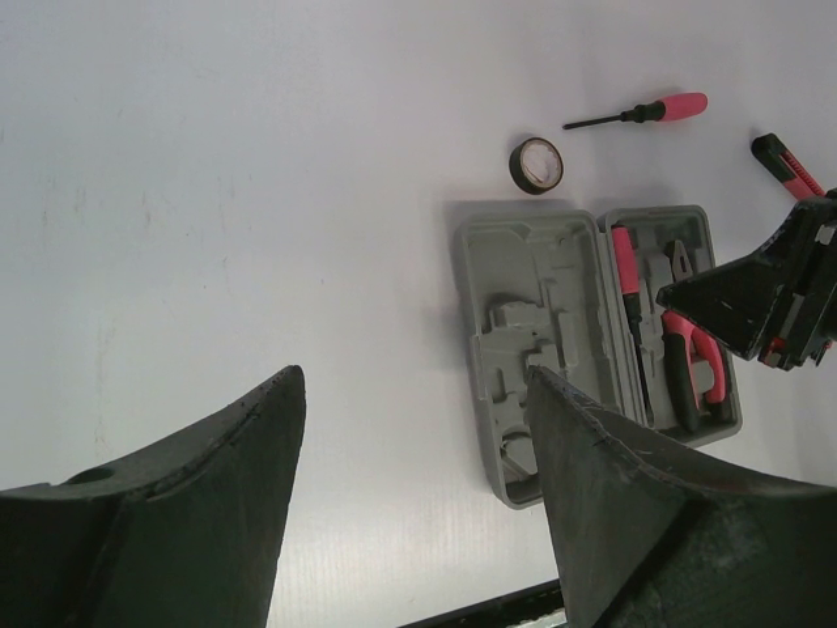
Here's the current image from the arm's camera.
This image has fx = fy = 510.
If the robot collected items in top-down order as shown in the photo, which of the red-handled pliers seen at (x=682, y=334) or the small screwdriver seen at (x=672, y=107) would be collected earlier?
The small screwdriver

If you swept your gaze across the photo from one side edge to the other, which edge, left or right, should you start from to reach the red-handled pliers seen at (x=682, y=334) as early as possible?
Right

